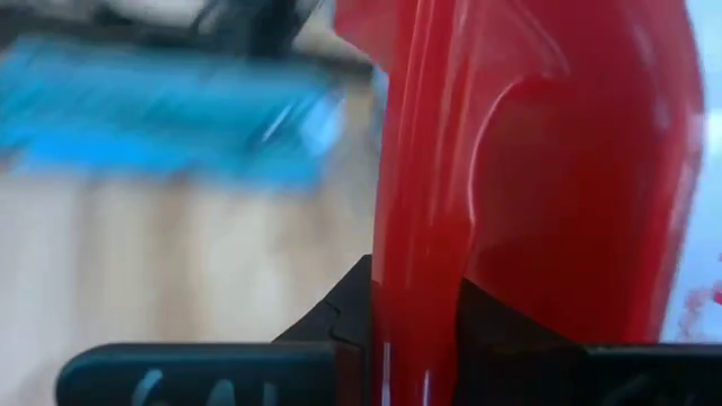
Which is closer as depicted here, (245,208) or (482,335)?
(482,335)

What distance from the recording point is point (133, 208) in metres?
0.366

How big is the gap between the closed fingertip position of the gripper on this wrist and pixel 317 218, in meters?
0.327

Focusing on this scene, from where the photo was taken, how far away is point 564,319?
119mm

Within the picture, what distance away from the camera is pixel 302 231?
0.415m

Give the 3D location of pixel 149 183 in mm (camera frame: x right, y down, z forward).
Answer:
(-225, -24, 383)

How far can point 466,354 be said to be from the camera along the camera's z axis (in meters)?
0.066

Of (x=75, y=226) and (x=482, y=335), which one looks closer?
(x=482, y=335)

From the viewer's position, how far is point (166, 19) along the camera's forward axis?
446 mm

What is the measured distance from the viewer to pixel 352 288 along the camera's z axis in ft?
0.263

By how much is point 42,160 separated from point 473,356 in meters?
0.450

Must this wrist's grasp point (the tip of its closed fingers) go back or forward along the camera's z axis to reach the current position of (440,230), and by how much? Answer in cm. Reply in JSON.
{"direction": "back", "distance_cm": 3.1}

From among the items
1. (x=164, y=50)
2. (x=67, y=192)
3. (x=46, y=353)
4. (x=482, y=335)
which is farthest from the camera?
(x=164, y=50)

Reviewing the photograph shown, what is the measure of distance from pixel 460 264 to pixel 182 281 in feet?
1.113

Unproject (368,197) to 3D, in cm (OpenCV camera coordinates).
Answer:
(0.6, -1.1, 46.7)

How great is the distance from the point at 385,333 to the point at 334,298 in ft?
0.045

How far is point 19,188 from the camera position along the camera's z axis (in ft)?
1.117

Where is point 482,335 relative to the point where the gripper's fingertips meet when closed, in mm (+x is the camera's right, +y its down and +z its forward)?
(9, 3, -48)

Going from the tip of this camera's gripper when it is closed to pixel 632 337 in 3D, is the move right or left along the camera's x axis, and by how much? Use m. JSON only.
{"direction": "right", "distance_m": 0.073}

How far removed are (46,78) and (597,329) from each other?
48.2 cm

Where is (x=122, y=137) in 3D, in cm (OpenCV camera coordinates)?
(-24.9, -7.2, 37.5)

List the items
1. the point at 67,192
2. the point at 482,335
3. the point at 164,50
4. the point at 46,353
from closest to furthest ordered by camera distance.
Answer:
the point at 482,335
the point at 46,353
the point at 67,192
the point at 164,50

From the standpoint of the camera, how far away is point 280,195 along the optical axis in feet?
1.404

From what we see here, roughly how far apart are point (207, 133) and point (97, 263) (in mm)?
167

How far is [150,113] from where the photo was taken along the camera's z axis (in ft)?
1.262

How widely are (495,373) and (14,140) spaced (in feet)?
1.529

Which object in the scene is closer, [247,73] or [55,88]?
[55,88]
